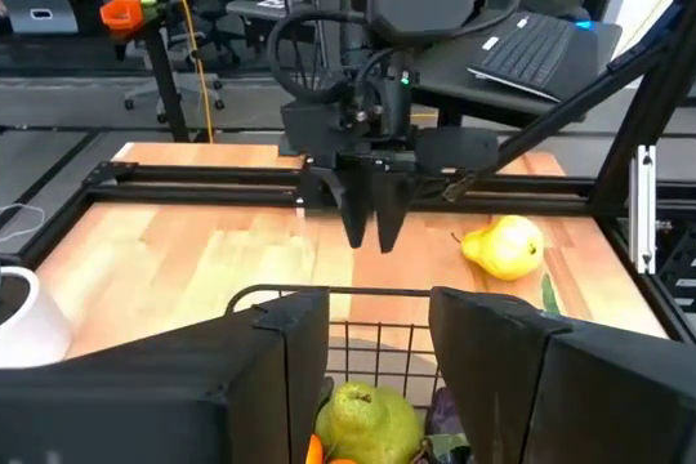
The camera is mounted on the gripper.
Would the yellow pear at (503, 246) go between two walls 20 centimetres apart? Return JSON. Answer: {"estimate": true}
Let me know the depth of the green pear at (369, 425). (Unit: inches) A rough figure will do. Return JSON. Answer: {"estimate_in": 11}
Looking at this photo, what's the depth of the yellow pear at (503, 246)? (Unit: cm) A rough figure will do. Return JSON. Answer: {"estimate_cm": 46}
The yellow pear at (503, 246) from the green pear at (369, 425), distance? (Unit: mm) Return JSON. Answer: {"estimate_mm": 269}
